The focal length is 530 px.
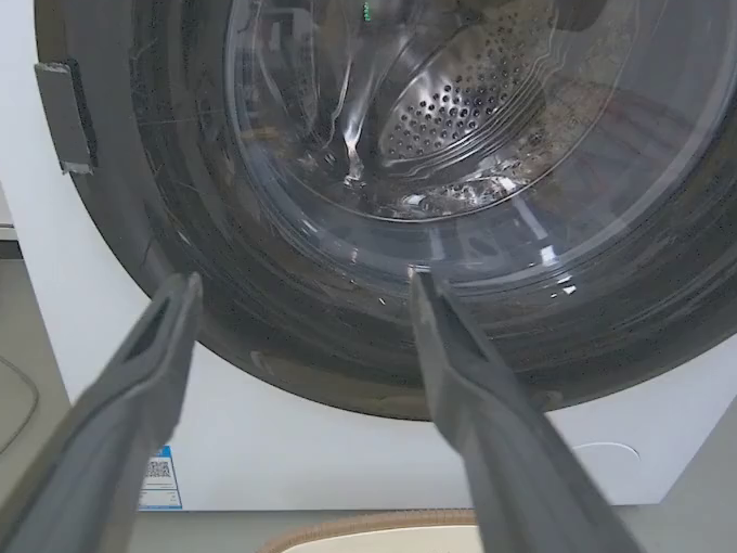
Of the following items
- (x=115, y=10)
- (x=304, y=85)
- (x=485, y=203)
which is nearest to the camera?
(x=115, y=10)

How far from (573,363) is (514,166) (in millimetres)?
152

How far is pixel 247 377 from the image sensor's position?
0.445 meters

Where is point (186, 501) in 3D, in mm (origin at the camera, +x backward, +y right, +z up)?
(-542, -191, -236)

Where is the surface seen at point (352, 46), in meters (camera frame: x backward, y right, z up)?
(-0.343, -0.011, 0.152)

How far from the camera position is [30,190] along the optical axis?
0.326 metres

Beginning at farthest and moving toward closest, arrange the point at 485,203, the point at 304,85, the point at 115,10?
the point at 485,203 → the point at 304,85 → the point at 115,10

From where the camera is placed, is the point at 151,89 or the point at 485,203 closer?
the point at 151,89

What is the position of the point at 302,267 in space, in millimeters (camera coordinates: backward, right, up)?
(-377, -48, 6)

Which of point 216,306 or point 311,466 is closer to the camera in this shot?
point 216,306

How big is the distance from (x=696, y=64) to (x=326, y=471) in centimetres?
45.0

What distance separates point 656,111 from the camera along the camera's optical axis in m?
0.368

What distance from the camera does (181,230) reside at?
12.92 inches

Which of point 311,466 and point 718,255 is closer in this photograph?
point 718,255

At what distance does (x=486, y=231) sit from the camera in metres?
0.422

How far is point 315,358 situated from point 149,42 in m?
0.233

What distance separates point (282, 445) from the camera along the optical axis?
50.0 centimetres

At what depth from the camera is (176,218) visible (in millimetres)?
324

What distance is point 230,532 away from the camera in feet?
1.856

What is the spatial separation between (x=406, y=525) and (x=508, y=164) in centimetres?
30.3

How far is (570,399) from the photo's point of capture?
41.0cm

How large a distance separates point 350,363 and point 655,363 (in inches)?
8.59

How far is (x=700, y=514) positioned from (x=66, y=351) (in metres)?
0.712
